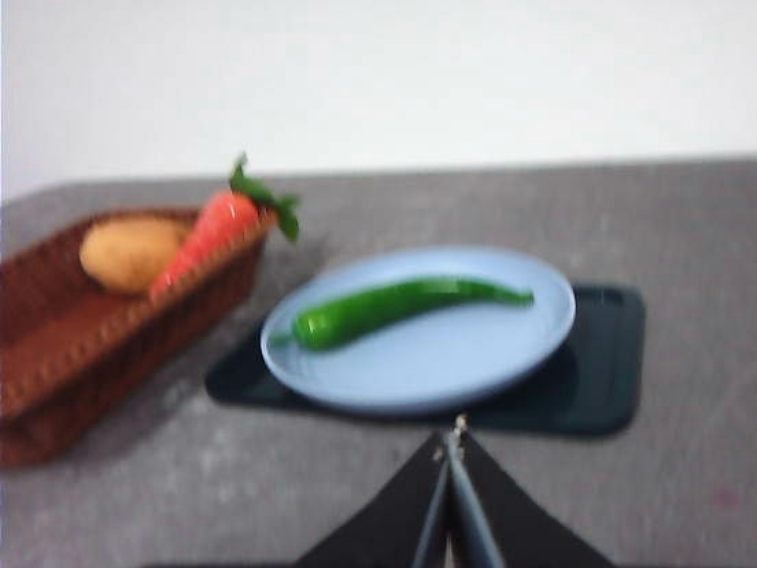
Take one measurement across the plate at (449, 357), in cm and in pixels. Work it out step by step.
Actual span ≈ 19.3 cm
Opposite edges: (260, 344), (572, 319)
Apparent span = √((572 − 260)² + (344 − 319)²) = 313 px
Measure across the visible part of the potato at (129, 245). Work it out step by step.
Actual span ≈ 6.8 cm
Opposite edges: (101, 283), (152, 215)
Apparent span = √((152 − 101)² + (283 − 215)²) = 85 px
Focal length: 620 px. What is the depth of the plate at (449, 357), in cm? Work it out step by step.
Depth = focal length × actual span ÷ apparent span = 620 × 19.3 ÷ 313 = 38.2 cm
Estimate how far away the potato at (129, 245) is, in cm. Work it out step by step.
Depth = focal length × actual span ÷ apparent span = 620 × 6.8 ÷ 85 = 49.6 cm
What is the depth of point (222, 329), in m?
0.47
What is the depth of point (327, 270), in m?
0.55
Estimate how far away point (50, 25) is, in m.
0.80
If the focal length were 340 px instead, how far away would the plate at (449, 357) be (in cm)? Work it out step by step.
Depth = focal length × actual span ÷ apparent span = 340 × 19.3 ÷ 313 = 21.0 cm
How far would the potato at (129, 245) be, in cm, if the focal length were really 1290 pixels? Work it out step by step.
Depth = focal length × actual span ÷ apparent span = 1290 × 6.8 ÷ 85 = 103.2 cm
